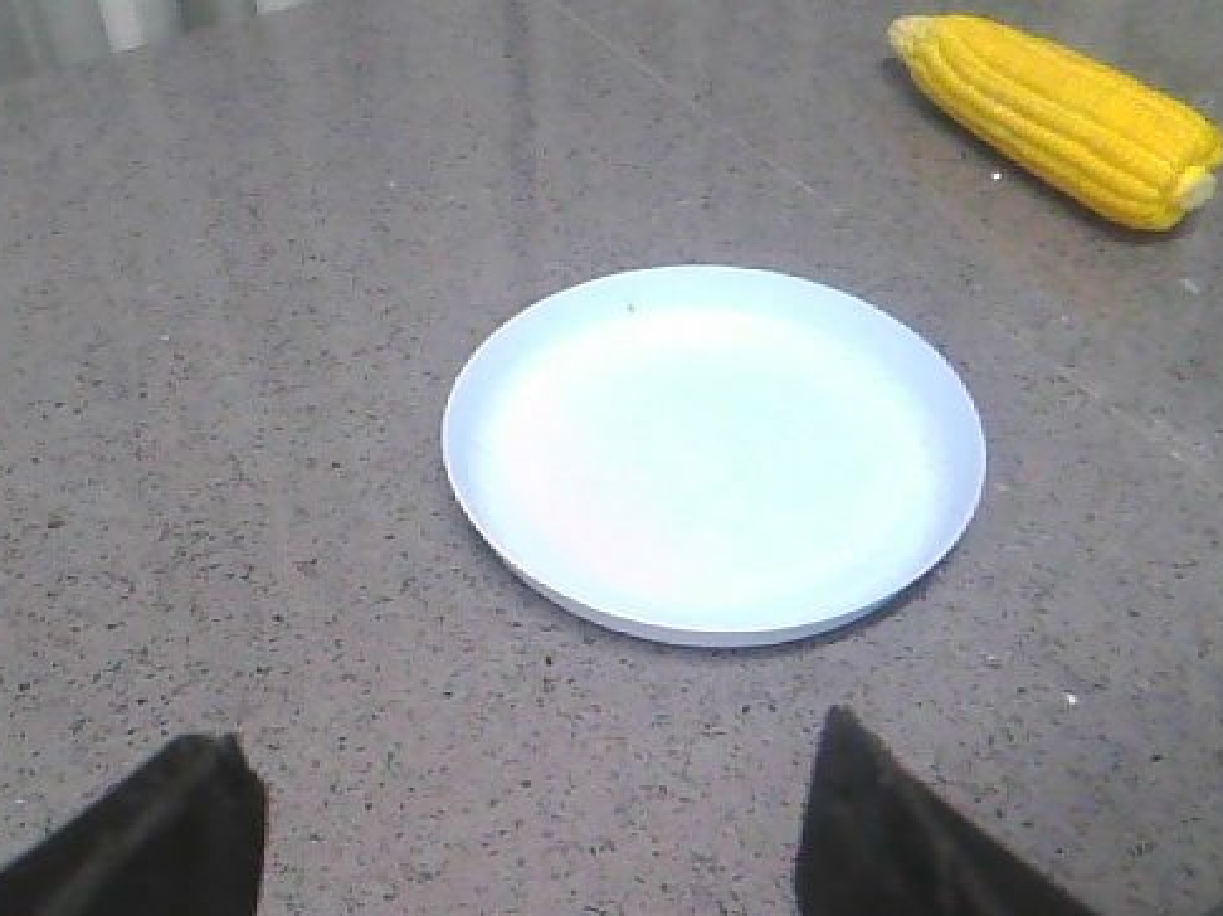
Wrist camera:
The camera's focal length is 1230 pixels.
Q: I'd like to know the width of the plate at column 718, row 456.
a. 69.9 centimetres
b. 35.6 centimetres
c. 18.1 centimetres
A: c. 18.1 centimetres
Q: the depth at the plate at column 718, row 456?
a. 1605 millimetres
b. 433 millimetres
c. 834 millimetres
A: b. 433 millimetres
